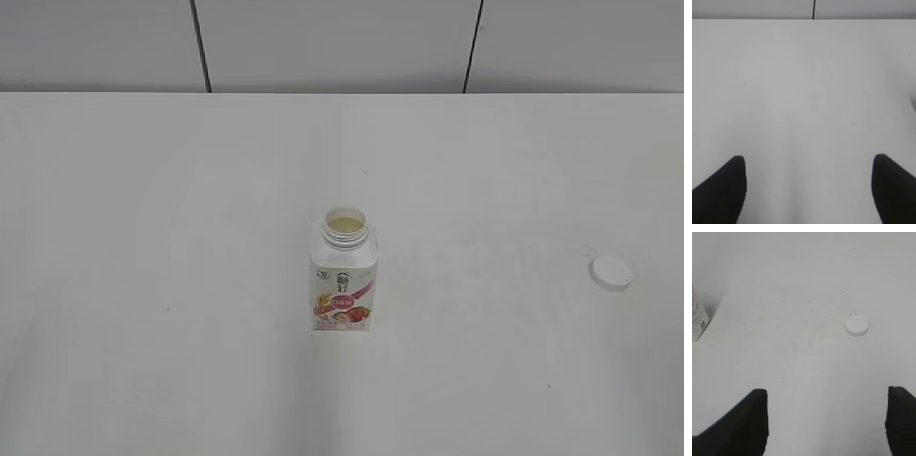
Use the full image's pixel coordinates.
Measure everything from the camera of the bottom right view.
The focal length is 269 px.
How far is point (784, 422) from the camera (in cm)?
36.0
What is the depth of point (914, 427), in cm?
8.9
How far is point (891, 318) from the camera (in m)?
0.478
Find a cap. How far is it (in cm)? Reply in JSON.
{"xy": [856, 325], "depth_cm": 46.0}
